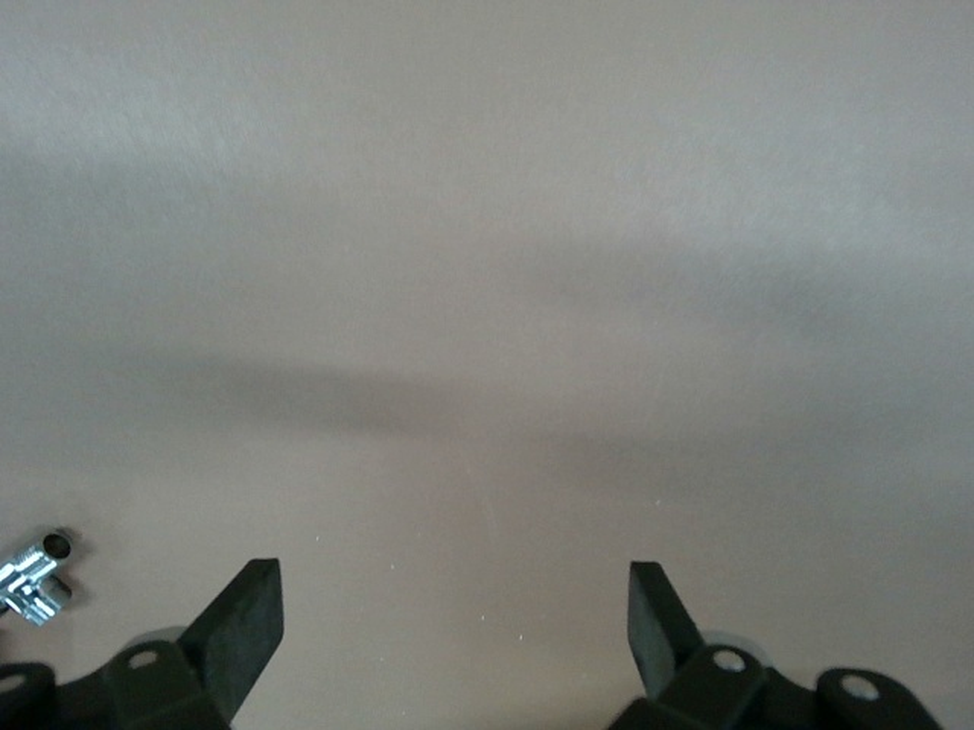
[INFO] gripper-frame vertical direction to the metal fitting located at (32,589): down
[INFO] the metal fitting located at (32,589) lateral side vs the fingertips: left
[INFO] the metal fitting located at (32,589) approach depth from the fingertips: 12.4 centimetres
